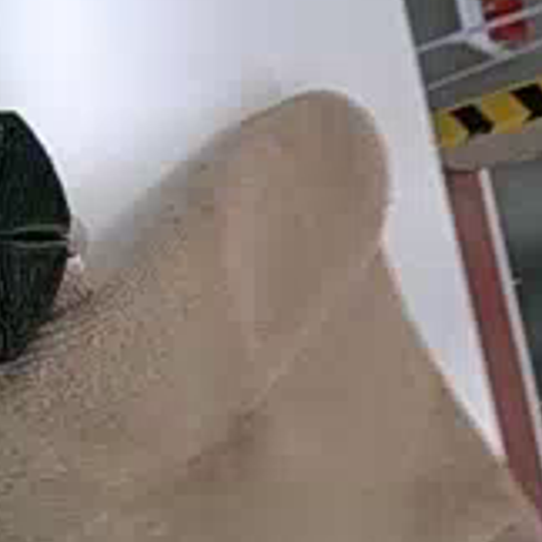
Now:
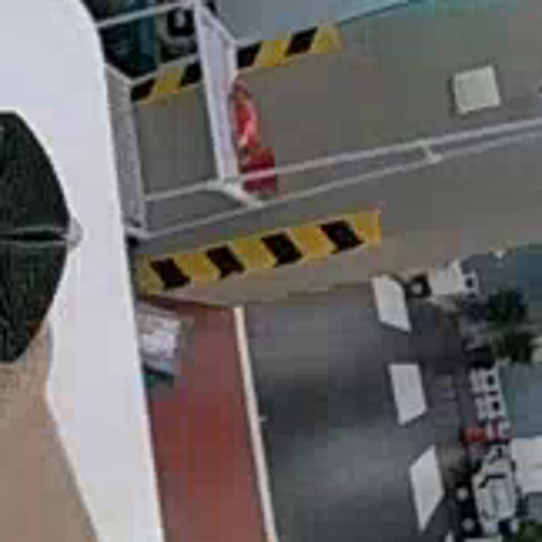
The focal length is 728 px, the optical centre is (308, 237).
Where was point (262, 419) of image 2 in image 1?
[517, 283]
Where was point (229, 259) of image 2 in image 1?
[477, 117]
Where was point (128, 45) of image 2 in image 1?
out of view
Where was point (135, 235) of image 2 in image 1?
hidden
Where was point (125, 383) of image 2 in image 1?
[439, 220]
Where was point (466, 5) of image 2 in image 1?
out of view
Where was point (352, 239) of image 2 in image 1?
out of view
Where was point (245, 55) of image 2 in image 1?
out of view
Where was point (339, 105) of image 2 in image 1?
out of view
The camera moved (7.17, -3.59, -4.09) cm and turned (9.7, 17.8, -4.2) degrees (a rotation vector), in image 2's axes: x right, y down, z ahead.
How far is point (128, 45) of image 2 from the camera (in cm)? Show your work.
In image 1: out of view, so can't triangulate
Depth ≈ 243.4 cm
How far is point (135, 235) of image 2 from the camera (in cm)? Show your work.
In image 1: hidden, so can't triangulate
Depth ≈ 229.9 cm
